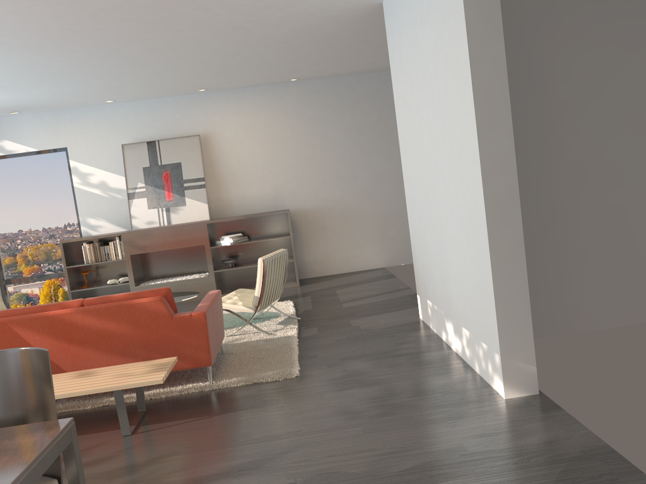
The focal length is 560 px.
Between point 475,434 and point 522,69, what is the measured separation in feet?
9.23

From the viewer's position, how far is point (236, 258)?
887 centimetres

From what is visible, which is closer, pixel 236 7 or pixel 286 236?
pixel 236 7

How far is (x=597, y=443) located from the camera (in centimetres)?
281

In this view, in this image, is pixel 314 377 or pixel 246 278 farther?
pixel 246 278

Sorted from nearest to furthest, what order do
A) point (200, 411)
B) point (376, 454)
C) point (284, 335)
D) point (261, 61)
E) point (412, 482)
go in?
1. point (412, 482)
2. point (376, 454)
3. point (200, 411)
4. point (284, 335)
5. point (261, 61)

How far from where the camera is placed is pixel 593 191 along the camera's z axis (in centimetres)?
448

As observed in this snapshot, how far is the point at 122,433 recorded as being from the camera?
3.68 meters

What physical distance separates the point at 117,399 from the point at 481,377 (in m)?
2.45

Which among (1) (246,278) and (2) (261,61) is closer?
(2) (261,61)

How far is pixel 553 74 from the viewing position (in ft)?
14.4

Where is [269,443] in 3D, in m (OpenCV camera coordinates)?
(-0.32, 1.22, 3.30)

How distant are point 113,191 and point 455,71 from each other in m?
6.70

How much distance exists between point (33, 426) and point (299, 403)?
203cm

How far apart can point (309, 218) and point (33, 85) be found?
428 centimetres

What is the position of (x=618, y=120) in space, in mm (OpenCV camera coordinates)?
(2349, -931, 4445)

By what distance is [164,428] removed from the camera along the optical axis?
3730 mm

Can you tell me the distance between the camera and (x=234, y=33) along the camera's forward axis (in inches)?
229

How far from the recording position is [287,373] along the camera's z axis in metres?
4.44

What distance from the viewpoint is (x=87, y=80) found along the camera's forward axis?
7.03 meters

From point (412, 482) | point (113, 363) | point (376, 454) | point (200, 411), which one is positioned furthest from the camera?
point (113, 363)

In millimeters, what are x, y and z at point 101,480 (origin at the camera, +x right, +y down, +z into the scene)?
(-1234, 1356, 3113)

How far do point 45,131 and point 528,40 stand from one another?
733cm
